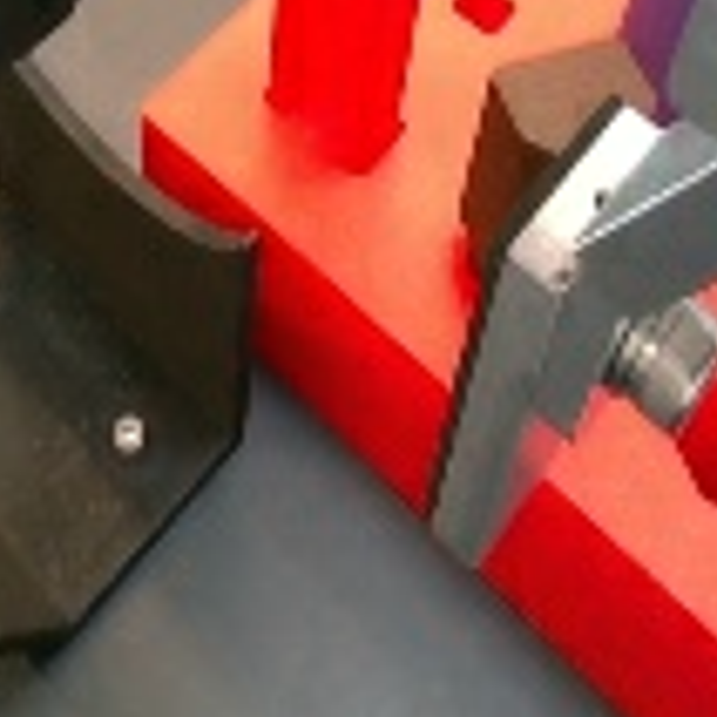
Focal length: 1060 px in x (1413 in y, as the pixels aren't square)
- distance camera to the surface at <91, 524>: 0.318 metres
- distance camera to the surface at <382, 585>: 0.332 metres
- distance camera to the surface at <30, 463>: 0.325 metres
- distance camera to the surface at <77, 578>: 0.309 metres
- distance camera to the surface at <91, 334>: 0.351 metres
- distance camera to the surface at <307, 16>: 0.324 metres
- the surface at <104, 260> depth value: 0.342 metres
